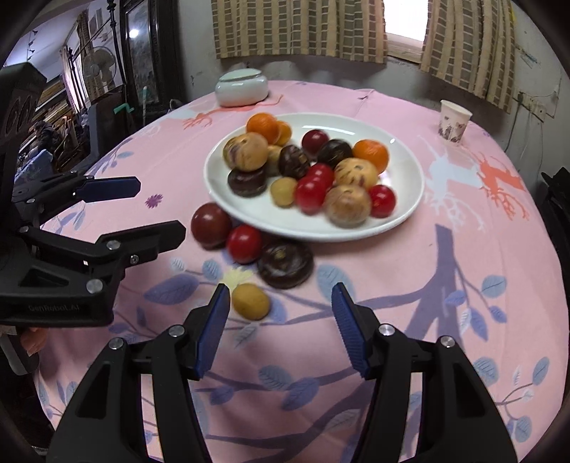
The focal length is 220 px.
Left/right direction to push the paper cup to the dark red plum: left.
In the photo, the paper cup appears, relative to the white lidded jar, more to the right.
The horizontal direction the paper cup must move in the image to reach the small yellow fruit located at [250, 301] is left.
